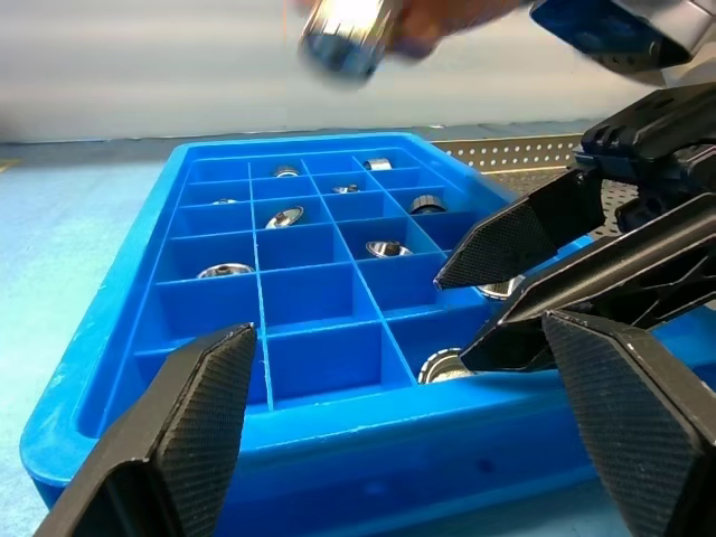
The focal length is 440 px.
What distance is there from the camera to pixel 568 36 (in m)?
0.174

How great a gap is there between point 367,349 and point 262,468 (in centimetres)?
9.1

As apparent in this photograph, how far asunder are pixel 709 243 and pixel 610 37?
9.9cm

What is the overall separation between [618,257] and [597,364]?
41mm

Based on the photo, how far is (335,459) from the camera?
4.97 inches

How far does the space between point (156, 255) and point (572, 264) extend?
0.200m

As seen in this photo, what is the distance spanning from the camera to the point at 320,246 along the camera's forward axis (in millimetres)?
295

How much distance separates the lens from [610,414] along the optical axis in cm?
7.9

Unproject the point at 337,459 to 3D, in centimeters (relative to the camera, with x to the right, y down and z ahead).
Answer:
(-0.6, 5.3, 12.6)

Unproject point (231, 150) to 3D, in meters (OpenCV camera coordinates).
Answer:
(-0.122, -0.119, 0.419)

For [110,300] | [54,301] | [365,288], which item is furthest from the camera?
[54,301]

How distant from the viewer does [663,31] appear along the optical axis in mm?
140

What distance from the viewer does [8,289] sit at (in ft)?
0.995

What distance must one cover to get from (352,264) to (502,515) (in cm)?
13.5

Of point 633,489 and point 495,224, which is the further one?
point 495,224

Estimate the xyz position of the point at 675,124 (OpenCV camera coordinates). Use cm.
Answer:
(10.0, -4.8, 13.8)

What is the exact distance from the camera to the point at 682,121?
137mm

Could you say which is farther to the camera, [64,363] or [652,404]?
[64,363]

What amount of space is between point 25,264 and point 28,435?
28.2 centimetres

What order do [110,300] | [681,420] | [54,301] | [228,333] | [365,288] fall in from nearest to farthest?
[681,420], [228,333], [110,300], [365,288], [54,301]

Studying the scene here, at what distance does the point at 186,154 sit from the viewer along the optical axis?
38.8 centimetres

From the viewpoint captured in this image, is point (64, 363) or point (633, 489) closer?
point (633, 489)

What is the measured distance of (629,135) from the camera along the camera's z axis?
0.147 metres
